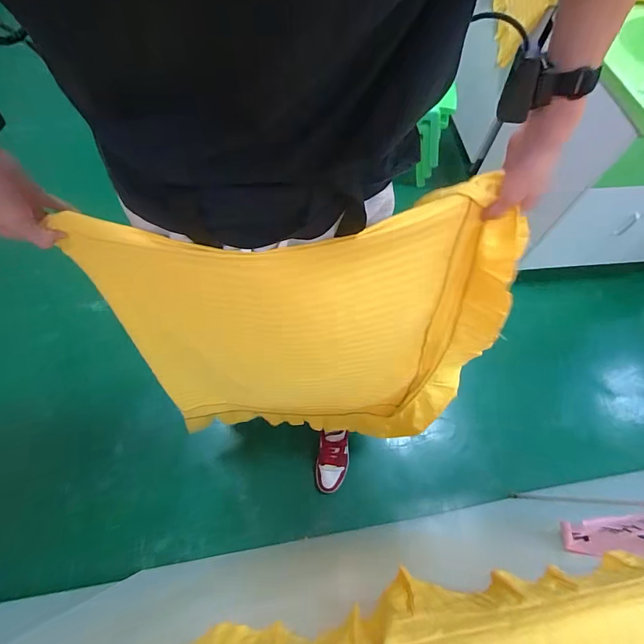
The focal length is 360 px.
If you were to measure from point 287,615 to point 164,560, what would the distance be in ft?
1.34

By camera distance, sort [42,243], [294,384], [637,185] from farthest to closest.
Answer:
1. [637,185]
2. [294,384]
3. [42,243]

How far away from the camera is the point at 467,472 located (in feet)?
4.06

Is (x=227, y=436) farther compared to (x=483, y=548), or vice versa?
(x=227, y=436)

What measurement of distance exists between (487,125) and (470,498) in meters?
1.51

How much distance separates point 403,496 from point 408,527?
9.4cm

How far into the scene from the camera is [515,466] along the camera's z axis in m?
1.25

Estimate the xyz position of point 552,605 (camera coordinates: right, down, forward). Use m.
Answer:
(0.214, 0.263, 0.332)

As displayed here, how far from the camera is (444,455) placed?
1281mm

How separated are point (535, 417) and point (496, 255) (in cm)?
114.4

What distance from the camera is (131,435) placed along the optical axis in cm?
120.4

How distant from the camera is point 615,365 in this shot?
1.45 m

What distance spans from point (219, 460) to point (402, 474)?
0.64m

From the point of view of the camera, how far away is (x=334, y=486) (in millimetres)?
1143

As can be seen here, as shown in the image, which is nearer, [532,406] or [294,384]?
[294,384]

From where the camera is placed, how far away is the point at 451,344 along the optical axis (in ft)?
2.35

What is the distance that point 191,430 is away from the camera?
1.00m

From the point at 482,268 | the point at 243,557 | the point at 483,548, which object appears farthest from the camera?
the point at 243,557

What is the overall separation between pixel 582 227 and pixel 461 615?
61.89 inches

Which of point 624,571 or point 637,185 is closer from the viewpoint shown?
point 624,571

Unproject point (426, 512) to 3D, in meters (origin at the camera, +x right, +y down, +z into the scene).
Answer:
(0.340, 0.618, 1.162)

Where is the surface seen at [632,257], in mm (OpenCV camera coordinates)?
(1214, -251, 1406)

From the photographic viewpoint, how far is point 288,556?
3.773 ft
